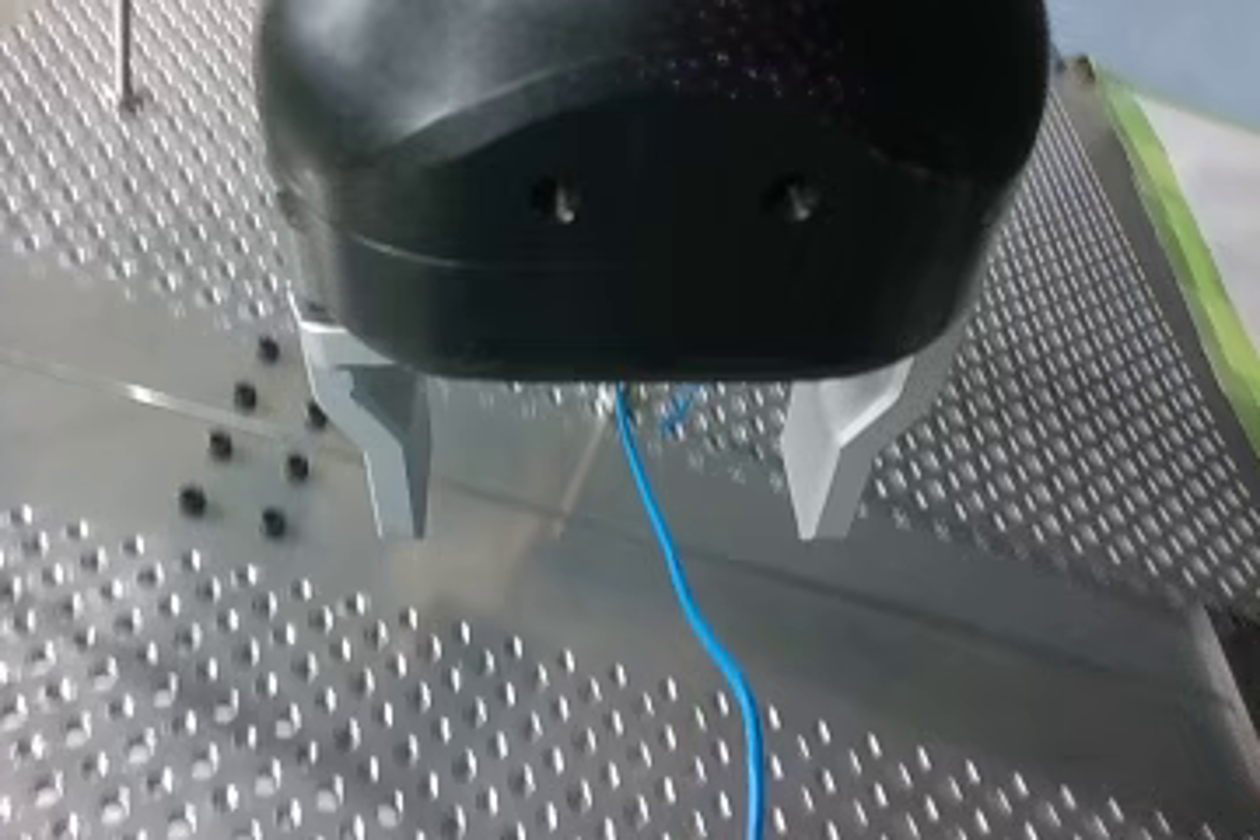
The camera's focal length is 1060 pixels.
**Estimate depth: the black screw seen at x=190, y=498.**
39.7 cm

